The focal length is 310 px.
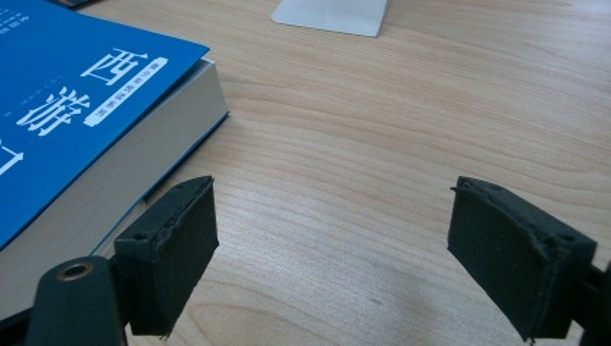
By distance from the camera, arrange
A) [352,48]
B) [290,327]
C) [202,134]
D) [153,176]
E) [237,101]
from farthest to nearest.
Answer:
[352,48] → [237,101] → [202,134] → [153,176] → [290,327]

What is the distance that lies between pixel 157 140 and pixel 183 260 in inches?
3.34

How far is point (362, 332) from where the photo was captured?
0.389 ft

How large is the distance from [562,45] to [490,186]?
183 millimetres

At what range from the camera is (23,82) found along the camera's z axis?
14.7cm

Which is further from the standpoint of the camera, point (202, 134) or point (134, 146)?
point (202, 134)

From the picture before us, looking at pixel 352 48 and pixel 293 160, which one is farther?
pixel 352 48

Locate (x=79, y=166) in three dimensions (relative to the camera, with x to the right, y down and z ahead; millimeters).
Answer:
(-83, -2, 115)

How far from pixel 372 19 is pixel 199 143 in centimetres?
15.2

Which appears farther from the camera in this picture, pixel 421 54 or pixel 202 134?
pixel 421 54

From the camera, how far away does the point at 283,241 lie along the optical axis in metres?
0.141

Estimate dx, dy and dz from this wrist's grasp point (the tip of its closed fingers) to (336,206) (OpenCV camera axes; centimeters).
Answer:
(0.6, 1.0, 3.6)

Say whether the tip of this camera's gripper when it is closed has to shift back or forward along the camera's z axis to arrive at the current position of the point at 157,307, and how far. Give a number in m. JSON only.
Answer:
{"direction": "back", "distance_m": 0.047}

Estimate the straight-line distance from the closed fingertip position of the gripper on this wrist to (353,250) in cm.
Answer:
3.8

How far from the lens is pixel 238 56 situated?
0.216 meters

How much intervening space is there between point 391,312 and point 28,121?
0.169 metres

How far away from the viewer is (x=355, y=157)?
0.163m

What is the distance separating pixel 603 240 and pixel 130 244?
0.572ft

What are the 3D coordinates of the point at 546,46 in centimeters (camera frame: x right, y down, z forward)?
(15.5, -8.1, 19.9)

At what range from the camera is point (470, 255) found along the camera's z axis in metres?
0.085

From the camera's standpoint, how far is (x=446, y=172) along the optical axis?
15.4 cm

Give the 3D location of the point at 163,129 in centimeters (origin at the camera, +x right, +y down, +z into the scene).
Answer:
(-6.4, -2.0, 14.2)

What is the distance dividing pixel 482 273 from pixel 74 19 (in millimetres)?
229

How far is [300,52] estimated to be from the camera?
21.4cm

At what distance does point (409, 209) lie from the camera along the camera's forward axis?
0.145 meters

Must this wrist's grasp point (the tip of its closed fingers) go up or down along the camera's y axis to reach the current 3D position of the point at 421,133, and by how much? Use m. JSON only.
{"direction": "up", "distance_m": 0.028}

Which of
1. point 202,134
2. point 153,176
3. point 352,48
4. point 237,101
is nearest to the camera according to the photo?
point 153,176
